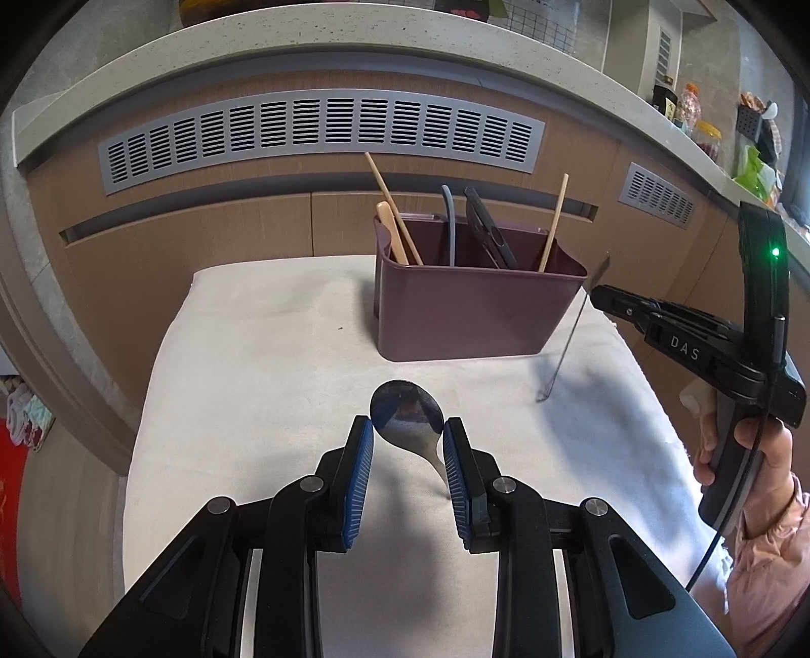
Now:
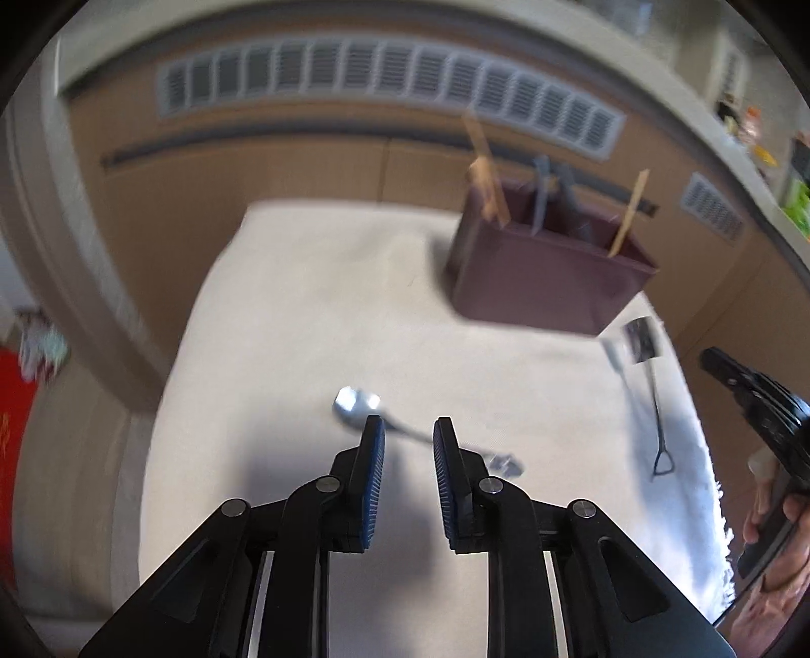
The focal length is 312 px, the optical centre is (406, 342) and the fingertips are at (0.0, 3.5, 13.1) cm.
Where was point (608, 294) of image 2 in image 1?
[541, 309]
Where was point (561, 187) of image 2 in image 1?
[472, 210]
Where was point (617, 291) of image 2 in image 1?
[550, 304]
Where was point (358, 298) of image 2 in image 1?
[290, 351]
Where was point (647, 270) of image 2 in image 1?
[577, 277]
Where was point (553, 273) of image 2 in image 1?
[469, 301]
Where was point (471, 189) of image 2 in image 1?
[376, 232]
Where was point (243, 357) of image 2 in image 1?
[196, 415]
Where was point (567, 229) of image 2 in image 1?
[486, 251]
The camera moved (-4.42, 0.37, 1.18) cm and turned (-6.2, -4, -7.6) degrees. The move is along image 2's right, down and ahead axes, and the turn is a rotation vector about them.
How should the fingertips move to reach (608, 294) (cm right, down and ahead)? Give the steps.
Match in image 1: (541, 309)
Lens distortion: too large to triangulate
Estimated depth ≈ 23.9 cm
Right of the camera ≈ 18.5 cm
Down from the camera ≈ -4.3 cm
Offset = (right, down, depth) - fingertips = (18.5, -4.3, 23.9) - (0.0, 3.5, 13.1) = (18.5, -7.8, 10.8) cm
Is that point where the fingertips would close? no
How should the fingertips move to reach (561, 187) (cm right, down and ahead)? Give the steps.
Match in image 1: (472, 210)
Lens distortion: too large to triangulate
Estimated depth ≈ 22.6 cm
Right of the camera ≈ 13.7 cm
Down from the camera ≈ -13.7 cm
Offset = (right, down, depth) - fingertips = (13.7, -13.7, 22.6) - (0.0, 3.5, 13.1) = (13.7, -17.2, 9.5) cm
Is that point where the fingertips would close? no
